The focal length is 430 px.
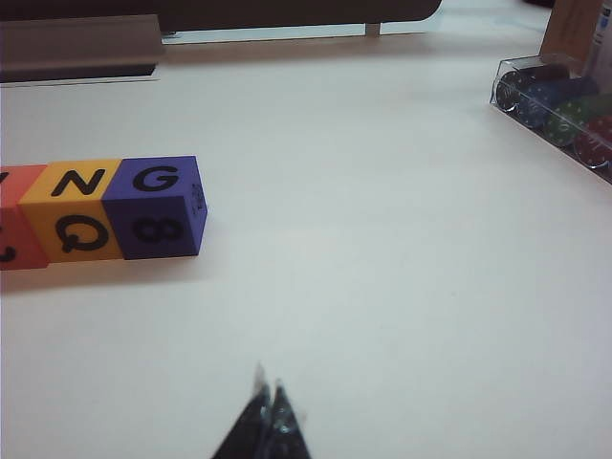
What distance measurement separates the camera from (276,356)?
0.24 meters

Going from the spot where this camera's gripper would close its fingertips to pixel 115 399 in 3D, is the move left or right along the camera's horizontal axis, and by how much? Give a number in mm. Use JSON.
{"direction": "left", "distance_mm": 89}

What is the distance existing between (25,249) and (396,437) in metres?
0.26

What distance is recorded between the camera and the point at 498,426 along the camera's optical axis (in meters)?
0.21

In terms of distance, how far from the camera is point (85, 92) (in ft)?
1.76

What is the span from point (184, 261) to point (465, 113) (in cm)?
34.4

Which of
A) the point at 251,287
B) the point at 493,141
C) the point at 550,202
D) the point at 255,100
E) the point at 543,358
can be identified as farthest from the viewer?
the point at 255,100

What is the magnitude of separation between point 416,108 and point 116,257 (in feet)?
1.14

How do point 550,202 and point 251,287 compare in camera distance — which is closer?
point 251,287

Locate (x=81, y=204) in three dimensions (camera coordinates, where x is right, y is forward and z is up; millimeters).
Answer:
(-141, 268, 15)

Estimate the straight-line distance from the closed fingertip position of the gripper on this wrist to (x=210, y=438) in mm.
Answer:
128

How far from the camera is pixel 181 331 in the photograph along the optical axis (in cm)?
25.1

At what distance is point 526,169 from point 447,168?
0.07m

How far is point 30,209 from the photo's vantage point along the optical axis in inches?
10.53

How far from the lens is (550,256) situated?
0.30 meters

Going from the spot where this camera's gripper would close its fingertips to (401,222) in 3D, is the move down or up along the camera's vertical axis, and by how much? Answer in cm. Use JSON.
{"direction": "up", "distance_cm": 4.2}

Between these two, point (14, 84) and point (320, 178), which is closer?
point (320, 178)

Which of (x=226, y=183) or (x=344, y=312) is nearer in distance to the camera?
(x=344, y=312)

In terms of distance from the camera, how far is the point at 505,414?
0.21 meters

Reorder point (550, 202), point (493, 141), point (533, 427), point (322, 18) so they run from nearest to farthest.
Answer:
point (533, 427) → point (550, 202) → point (493, 141) → point (322, 18)

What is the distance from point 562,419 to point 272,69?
522 mm

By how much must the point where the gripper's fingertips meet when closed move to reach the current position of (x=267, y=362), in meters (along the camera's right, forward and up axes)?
(-0.015, 0.138, -0.035)

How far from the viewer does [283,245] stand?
0.31 metres

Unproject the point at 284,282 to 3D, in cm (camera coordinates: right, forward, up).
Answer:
(-1.7, 28.0, -3.5)

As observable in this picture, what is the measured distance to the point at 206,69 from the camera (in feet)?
1.95

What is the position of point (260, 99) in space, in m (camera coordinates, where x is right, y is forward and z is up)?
(-0.060, 0.511, 0.151)

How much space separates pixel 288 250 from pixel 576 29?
479mm
